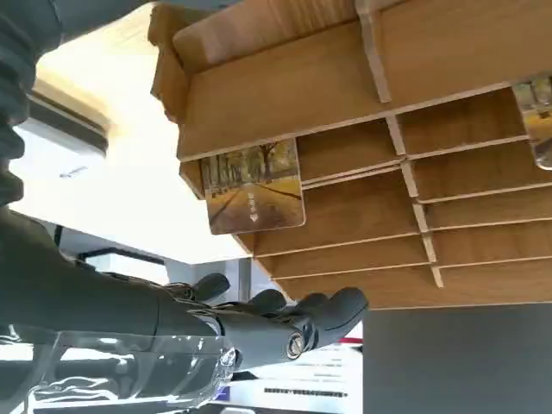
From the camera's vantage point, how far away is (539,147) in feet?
0.370

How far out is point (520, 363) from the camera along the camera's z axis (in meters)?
0.271

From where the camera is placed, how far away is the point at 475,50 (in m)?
0.121

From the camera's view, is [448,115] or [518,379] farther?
[518,379]

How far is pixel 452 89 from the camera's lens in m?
0.121

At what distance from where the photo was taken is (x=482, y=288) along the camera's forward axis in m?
0.205

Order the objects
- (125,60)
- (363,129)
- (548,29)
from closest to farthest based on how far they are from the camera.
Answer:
(548,29) → (363,129) → (125,60)

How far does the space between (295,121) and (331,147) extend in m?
0.027

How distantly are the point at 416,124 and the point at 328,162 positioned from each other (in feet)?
0.127

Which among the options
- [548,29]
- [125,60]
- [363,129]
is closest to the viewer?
[548,29]

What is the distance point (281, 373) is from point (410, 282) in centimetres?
714.0

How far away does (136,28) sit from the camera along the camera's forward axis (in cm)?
20.4

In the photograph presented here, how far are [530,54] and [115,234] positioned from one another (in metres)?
0.545

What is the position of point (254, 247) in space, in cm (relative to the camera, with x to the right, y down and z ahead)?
(-1.3, 2.4, 22.1)

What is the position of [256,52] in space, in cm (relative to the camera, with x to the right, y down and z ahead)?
(-0.9, -7.1, 17.1)

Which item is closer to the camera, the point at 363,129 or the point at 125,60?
the point at 363,129

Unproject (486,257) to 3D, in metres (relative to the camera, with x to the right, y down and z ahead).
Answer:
(0.106, 0.025, 0.187)

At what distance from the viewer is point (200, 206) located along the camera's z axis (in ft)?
1.476

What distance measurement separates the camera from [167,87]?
0.173 metres

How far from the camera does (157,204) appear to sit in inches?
17.48

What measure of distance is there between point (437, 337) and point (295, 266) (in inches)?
5.92

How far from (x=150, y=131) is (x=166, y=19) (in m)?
0.132
